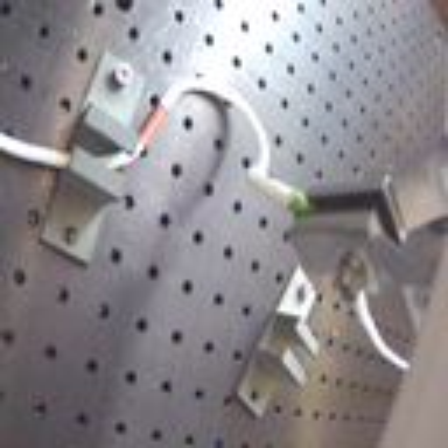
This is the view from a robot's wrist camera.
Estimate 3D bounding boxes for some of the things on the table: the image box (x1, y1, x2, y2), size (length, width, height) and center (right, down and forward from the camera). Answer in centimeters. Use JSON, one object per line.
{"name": "grey metal bracket", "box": [42, 52, 144, 262], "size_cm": [8.9, 3.1, 2.9], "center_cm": [-6.6, -2.9, 18.6]}
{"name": "grey metal bracket", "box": [238, 266, 318, 416], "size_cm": [9.0, 3.2, 2.9], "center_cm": [4.8, 6.7, 26.2]}

